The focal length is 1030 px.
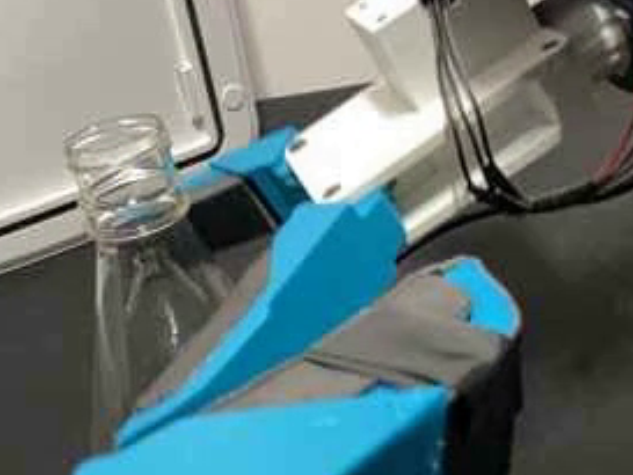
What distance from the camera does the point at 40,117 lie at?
1.963 ft

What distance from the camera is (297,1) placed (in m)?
0.76

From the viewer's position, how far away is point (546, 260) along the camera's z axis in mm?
485

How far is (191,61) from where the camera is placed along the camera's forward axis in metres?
0.63

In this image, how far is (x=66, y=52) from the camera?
596mm
